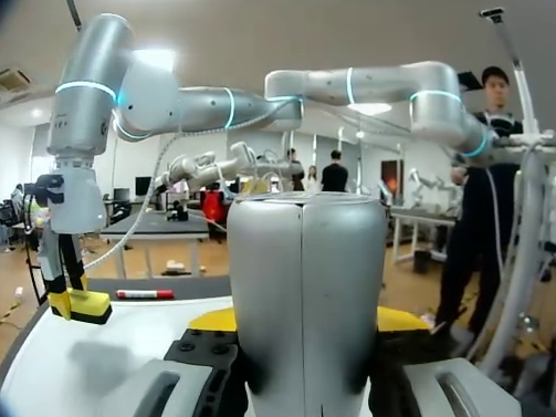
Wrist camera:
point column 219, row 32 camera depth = 6 feet
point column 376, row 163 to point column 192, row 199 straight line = 13 feet
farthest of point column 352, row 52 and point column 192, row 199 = point column 192, row 199
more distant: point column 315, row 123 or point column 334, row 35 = point column 315, row 123
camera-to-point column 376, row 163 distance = 15 feet
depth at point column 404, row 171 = 15 feet
